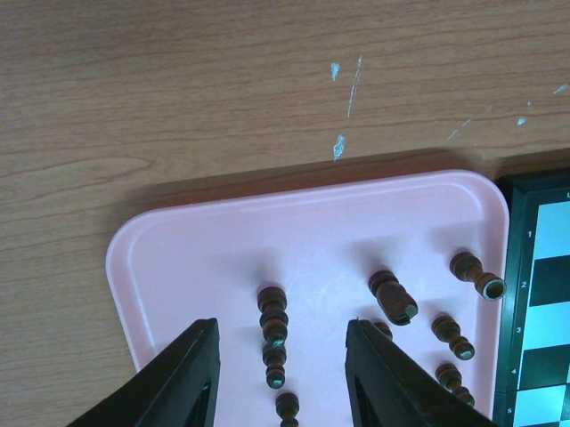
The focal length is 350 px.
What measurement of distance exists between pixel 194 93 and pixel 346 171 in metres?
0.088

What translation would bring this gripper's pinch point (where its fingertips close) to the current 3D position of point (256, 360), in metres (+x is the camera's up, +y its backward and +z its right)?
(-0.058, -0.126, -0.016)

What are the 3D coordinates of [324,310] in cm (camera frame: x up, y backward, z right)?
(-5.8, -21.3, 2.6)

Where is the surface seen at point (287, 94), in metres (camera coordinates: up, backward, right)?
(0.061, -0.176, 0.003)

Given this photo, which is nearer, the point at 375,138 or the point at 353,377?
the point at 353,377

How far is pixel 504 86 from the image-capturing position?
0.595 feet

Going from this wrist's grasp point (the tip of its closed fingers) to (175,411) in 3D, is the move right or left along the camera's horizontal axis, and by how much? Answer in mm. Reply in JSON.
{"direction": "left", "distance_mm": 20}

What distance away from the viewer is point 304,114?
180 millimetres

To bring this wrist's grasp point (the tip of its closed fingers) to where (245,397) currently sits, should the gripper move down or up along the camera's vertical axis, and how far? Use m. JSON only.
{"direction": "down", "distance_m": 0.086}

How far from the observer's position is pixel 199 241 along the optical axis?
0.637ft

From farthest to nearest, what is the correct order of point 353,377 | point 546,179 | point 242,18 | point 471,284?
point 471,284 > point 546,179 > point 242,18 > point 353,377

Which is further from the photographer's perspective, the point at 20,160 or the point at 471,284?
the point at 471,284

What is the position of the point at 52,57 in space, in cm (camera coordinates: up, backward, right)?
(7.5, -16.4, -10.9)

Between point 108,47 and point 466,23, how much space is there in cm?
17.5

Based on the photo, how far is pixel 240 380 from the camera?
22.5 centimetres

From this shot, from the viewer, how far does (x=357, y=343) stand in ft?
0.289

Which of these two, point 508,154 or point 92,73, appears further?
point 508,154

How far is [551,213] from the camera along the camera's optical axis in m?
0.188

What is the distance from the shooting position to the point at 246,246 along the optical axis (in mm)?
197

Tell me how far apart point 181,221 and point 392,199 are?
0.383 feet

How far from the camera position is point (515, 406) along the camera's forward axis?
23.0 centimetres

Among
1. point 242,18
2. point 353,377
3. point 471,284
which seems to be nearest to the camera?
point 353,377

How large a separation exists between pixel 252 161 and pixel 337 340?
125 millimetres

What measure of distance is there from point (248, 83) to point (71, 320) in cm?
17.3

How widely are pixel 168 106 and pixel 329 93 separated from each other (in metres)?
0.082

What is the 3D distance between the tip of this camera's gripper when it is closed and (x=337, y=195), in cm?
10.8

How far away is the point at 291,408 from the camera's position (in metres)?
0.222
